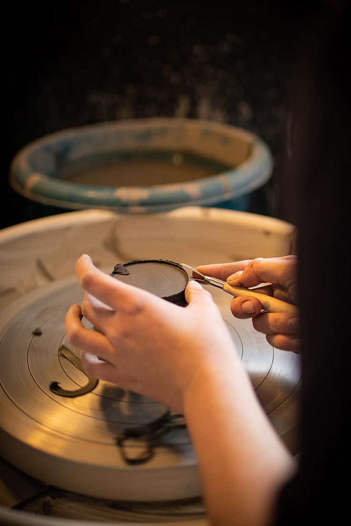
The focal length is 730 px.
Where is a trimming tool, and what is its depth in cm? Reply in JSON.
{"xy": [243, 291], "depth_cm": 71.3}
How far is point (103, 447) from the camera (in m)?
0.654
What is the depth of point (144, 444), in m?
0.656
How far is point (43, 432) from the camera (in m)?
0.672
